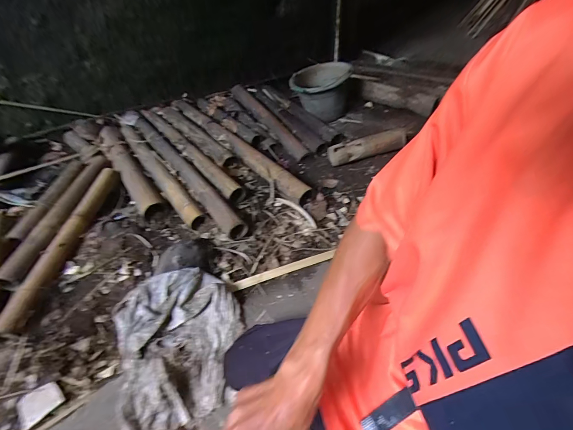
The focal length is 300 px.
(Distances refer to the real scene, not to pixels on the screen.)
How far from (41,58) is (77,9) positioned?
8.82 inches

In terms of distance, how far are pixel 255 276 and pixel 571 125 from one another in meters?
0.74

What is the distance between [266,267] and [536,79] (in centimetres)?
74.9

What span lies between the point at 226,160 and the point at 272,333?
0.73 metres

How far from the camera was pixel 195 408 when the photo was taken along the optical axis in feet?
1.98

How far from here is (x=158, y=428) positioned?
1.922ft

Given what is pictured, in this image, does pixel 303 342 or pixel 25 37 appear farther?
pixel 25 37

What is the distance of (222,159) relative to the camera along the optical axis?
1124mm

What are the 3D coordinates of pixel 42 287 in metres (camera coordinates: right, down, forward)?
(-0.632, 0.188, 0.784)

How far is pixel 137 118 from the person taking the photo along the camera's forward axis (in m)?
1.32

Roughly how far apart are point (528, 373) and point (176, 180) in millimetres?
1004

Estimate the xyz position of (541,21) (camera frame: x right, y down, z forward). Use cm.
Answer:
(14.4, -10.9, 17.1)

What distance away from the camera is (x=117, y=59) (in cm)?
122.4

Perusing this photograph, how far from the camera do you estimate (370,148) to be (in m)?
1.22

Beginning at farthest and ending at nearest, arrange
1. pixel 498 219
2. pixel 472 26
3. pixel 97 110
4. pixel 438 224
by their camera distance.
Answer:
pixel 472 26 → pixel 97 110 → pixel 438 224 → pixel 498 219

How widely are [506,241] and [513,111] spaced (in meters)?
0.08

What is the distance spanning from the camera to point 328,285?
0.35 meters

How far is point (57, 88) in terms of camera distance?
46.38 inches

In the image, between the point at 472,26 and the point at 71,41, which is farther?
the point at 472,26

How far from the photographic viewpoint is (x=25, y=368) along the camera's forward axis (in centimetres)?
70.8

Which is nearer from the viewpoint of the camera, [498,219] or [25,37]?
[498,219]

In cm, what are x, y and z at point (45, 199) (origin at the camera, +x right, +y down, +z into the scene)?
(-76.2, -4.7, 95.7)

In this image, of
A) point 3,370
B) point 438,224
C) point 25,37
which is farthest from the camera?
point 25,37
